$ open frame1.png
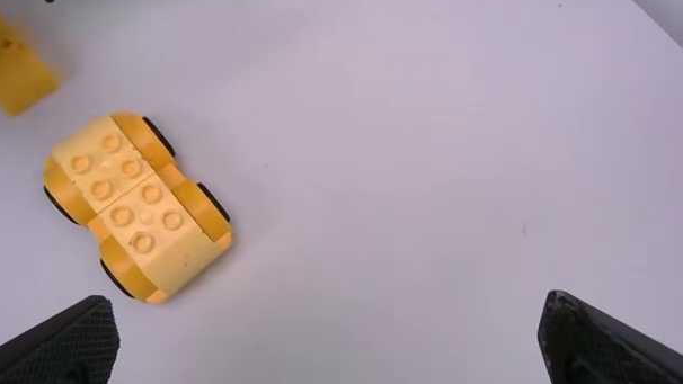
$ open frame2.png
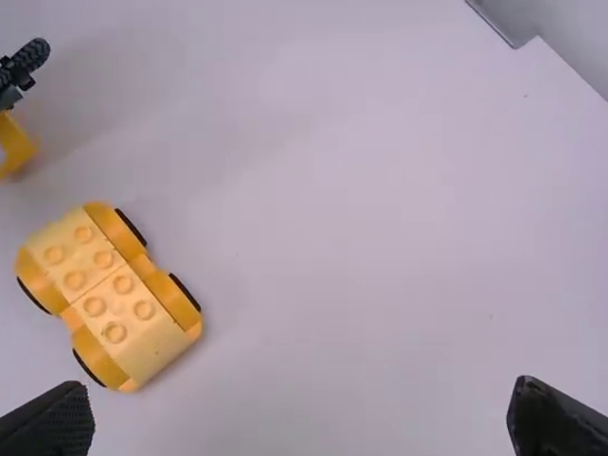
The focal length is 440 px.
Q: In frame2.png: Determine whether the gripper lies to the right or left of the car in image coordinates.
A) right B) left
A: A
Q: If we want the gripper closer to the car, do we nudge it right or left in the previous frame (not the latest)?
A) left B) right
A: A
